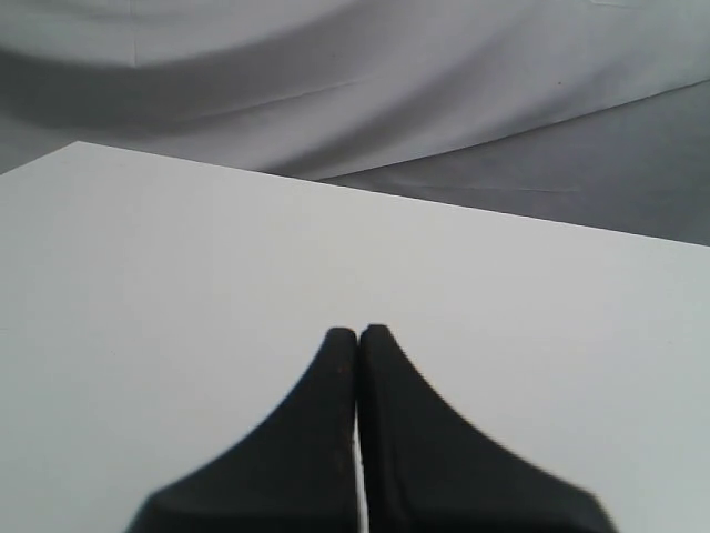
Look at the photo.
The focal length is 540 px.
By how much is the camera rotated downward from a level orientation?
approx. 31°
